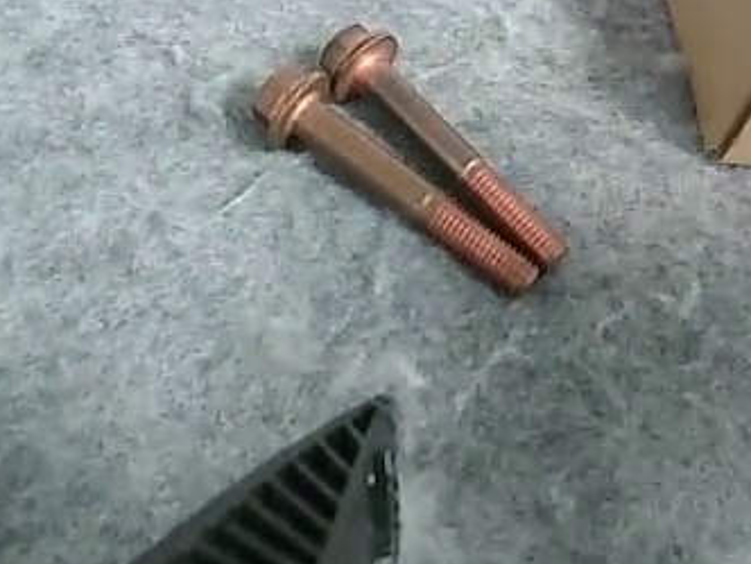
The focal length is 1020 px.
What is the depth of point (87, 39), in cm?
24.8
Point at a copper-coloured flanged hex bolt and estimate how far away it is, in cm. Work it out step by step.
Location: (292, 107)
Endpoints: (268, 82), (480, 273)
Size in the image = √((480 − 268)² + (273 − 82)²) = 285 px
Real size ≈ 6.5 cm
Depth = focal length × real size / size in the image = 1020 × 6.5 / 285 = 23.3 cm
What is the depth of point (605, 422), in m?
0.21
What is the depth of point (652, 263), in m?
0.24
